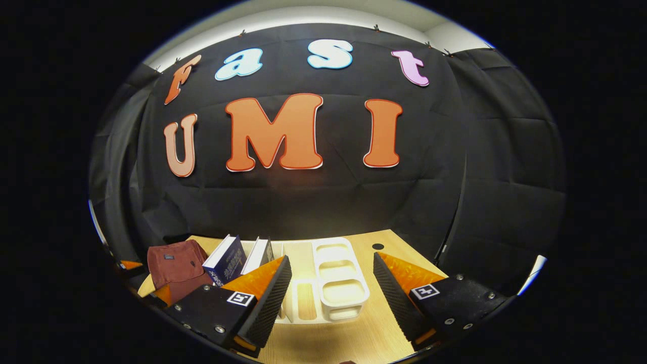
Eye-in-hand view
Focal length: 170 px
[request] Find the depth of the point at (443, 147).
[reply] About 65.3cm
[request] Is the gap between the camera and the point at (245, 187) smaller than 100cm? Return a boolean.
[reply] True
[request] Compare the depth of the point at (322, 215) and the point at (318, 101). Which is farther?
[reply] The point at (322, 215)
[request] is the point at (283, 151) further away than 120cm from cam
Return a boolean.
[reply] False
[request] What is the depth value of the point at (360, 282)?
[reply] About 27.5cm
